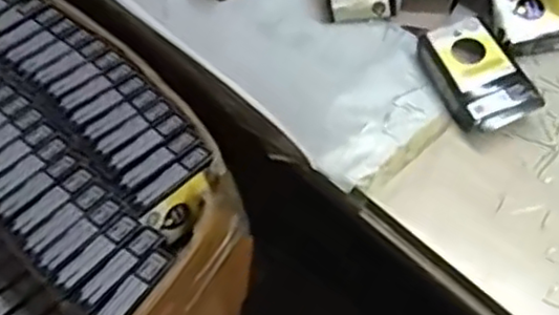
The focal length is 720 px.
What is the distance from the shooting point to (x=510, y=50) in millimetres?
535

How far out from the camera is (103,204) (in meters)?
0.545

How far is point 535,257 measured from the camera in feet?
1.479

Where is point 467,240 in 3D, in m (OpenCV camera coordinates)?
(0.125, 0.055, 0.465)

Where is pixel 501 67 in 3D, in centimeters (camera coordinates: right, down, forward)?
(16.7, -6.7, 51.5)

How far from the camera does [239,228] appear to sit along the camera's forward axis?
577 mm

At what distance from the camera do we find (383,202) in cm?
48.6

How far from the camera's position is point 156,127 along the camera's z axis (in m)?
0.581

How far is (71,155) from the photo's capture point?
0.576 meters

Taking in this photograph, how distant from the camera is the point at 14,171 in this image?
0.569 meters

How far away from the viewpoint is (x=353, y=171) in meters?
0.508

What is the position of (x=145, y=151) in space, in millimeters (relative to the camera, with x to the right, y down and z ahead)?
(-99, -6, 569)
